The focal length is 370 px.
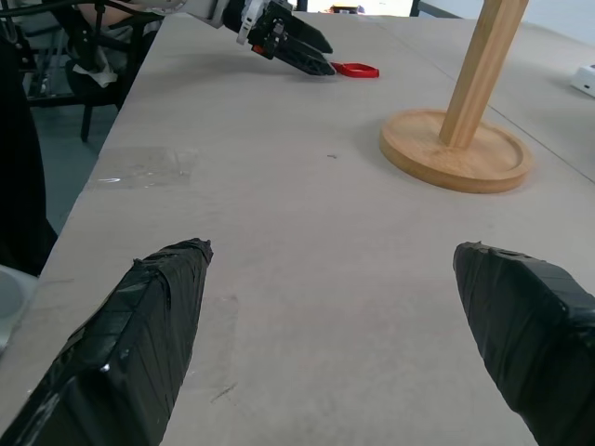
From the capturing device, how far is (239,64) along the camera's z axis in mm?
464

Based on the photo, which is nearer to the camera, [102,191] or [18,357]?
[18,357]

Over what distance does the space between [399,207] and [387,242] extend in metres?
0.039

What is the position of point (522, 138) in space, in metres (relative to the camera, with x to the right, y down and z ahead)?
(0.221, -0.079, 0.344)

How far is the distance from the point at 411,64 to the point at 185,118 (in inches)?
13.33

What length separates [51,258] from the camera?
20.3 cm

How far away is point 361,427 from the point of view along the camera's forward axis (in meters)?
0.142

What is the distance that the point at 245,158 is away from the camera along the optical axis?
0.959 ft

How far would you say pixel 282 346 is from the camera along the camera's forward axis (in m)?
0.168

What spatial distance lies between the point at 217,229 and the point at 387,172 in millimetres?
142

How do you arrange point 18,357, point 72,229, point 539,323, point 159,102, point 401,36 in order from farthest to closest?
point 401,36 → point 159,102 → point 72,229 → point 18,357 → point 539,323

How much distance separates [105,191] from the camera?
0.251 m

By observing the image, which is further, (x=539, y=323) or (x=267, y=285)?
(x=267, y=285)

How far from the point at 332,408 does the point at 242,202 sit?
0.472 ft

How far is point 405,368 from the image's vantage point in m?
0.162

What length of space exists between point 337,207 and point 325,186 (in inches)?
1.02

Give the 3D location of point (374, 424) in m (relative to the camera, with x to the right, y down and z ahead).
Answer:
(0.033, 0.080, 0.144)

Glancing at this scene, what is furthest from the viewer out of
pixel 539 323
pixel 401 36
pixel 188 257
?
pixel 401 36

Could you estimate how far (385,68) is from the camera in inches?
19.17

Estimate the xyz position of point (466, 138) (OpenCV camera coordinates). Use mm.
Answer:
(145, -68, 299)

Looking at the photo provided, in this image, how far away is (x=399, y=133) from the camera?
315 millimetres

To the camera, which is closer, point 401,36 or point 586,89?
point 586,89

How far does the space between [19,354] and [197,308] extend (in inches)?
4.80
